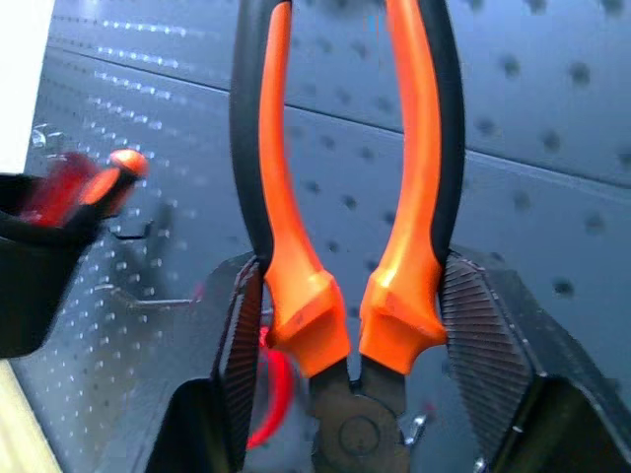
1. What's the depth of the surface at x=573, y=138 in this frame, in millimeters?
Approx. 138 mm
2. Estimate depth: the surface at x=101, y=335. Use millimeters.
Approx. 348 mm
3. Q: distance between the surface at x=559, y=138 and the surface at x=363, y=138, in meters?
Approx. 0.081 m
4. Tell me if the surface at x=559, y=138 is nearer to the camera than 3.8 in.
No
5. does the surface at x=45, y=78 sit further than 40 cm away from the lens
Yes
